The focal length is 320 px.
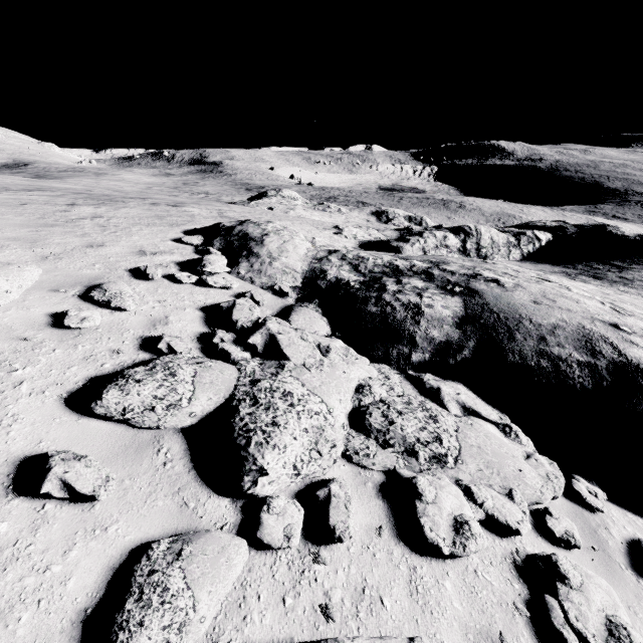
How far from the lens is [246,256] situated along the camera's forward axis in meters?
9.41

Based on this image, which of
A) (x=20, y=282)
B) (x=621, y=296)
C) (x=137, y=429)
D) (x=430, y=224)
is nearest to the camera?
(x=137, y=429)

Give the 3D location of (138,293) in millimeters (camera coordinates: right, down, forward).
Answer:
(-3738, -563, 6555)

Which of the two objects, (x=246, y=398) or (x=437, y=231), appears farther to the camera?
(x=437, y=231)

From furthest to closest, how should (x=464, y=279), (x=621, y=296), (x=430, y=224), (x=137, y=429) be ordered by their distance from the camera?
(x=430, y=224), (x=621, y=296), (x=464, y=279), (x=137, y=429)

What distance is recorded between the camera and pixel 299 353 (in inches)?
216

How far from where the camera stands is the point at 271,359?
5.42 metres

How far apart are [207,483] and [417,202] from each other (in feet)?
179

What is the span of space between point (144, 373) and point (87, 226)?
26.0 ft

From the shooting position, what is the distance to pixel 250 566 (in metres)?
2.91

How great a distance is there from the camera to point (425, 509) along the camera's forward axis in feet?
12.5

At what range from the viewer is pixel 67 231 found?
8.73 meters

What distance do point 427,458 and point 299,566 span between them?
89.6 inches

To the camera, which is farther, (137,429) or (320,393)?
(320,393)

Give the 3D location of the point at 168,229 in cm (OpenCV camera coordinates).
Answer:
(-544, -326, 1141)

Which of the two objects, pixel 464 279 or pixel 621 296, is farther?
pixel 621 296

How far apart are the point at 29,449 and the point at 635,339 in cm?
1014

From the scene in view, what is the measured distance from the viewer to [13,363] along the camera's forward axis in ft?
13.5

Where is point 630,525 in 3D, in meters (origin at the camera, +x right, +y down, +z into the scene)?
(4.92, 3.26, 5.12)

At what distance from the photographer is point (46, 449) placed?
3.28m

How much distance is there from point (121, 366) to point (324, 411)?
9.77 feet

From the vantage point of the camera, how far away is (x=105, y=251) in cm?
796

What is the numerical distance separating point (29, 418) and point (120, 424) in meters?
0.88
